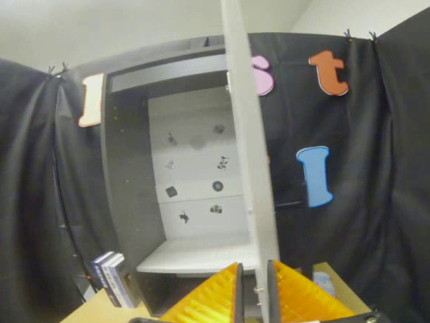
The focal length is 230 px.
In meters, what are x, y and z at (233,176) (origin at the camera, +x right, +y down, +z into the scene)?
(0.061, 0.061, 0.814)

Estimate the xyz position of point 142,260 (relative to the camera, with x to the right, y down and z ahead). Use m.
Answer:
(-0.226, 0.328, 0.610)

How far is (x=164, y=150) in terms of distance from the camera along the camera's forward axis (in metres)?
0.852

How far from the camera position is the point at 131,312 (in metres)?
0.689

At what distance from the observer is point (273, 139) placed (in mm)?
922

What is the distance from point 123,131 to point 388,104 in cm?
105.8

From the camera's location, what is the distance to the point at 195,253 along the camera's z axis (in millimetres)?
647

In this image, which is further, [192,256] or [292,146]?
[292,146]

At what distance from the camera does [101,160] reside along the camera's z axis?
0.980 meters

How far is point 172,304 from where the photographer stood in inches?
24.05

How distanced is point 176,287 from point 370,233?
2.793ft

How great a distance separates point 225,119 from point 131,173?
392 millimetres

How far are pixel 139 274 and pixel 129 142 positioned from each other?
44.4 cm

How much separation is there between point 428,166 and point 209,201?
84.7 centimetres

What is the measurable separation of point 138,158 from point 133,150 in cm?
3.7

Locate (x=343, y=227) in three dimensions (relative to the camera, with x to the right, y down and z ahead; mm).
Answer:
(536, 323, 839)

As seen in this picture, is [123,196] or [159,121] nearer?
[123,196]

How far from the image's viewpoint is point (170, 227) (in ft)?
2.717

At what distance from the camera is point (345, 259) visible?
82.8cm

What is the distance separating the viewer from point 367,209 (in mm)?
825
